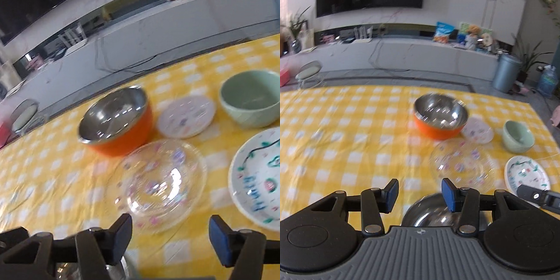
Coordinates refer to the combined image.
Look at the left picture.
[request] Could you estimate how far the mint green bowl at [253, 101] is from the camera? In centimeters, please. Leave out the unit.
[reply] 32.7
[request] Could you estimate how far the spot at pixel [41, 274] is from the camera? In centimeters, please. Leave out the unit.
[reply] 5.9
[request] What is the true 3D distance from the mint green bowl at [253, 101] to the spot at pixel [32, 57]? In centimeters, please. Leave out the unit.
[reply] 210.1
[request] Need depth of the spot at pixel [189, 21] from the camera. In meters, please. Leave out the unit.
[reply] 1.470
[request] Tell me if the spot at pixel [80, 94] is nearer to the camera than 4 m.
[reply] yes
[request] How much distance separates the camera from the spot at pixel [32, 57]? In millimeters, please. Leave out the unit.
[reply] 1933
